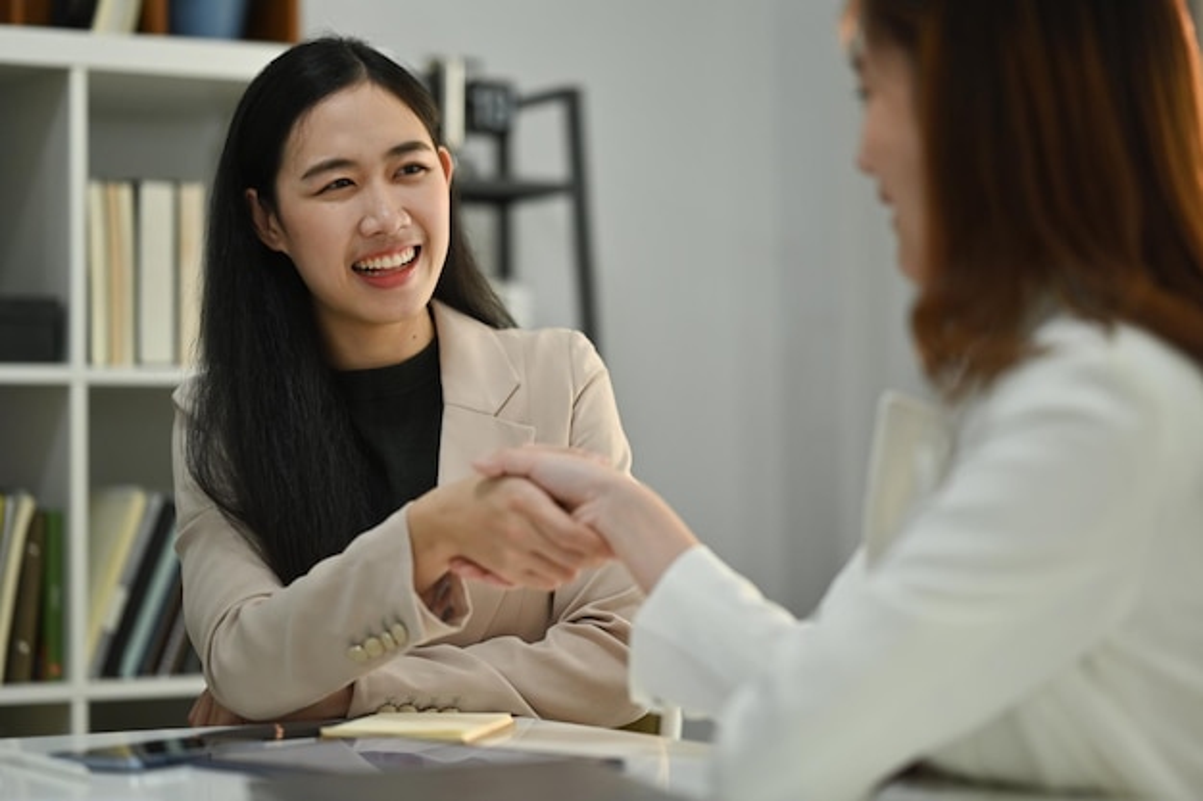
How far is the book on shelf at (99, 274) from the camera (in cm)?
529.3
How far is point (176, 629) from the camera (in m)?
5.318
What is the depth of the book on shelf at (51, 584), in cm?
522.6
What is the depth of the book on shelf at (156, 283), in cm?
535.4
